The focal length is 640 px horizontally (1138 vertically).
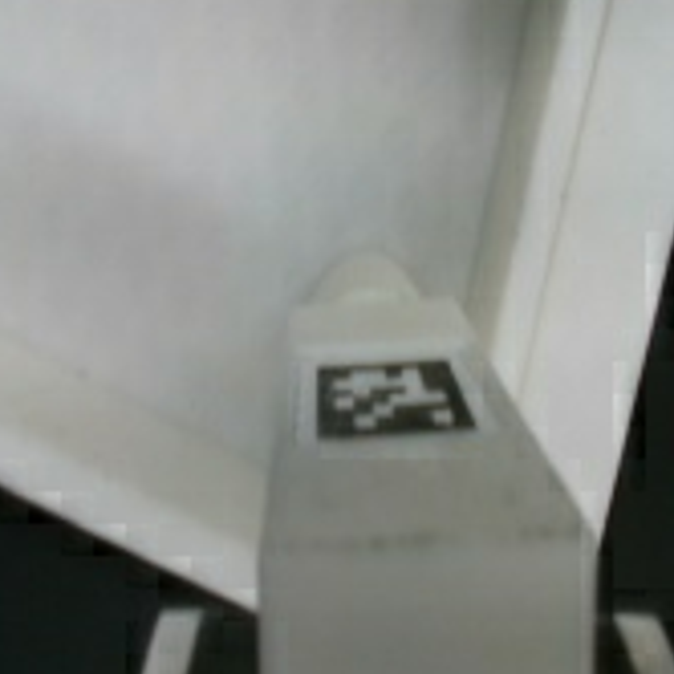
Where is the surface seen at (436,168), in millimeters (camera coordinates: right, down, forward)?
(22, -21, 142)

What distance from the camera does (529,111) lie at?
0.407 feet

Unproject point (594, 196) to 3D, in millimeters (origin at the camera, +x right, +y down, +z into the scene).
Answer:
(48, -15, 117)

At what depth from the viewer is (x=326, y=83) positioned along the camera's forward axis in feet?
0.461

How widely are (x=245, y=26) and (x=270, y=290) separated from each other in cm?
3.3

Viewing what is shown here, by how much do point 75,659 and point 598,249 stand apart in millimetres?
130

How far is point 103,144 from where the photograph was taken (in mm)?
143

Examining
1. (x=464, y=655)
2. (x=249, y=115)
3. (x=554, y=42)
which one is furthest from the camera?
(x=249, y=115)

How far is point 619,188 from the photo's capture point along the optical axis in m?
0.116

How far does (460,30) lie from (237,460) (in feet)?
0.243

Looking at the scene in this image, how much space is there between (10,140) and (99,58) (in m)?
0.022

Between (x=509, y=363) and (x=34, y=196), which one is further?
(x=34, y=196)

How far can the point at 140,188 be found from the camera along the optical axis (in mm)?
144

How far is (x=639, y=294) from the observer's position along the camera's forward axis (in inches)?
4.67

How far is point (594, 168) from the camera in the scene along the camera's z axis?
0.381 feet

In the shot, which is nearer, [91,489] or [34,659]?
[91,489]

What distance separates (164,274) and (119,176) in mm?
15

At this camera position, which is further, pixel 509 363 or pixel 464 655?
pixel 509 363

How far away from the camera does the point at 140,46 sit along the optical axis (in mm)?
140

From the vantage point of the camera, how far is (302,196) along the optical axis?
0.144 metres

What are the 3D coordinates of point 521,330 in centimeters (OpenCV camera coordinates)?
(3.5, -0.1, 12.0)

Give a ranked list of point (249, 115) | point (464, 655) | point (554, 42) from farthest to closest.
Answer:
point (249, 115), point (554, 42), point (464, 655)

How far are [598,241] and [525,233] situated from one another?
0.014 m
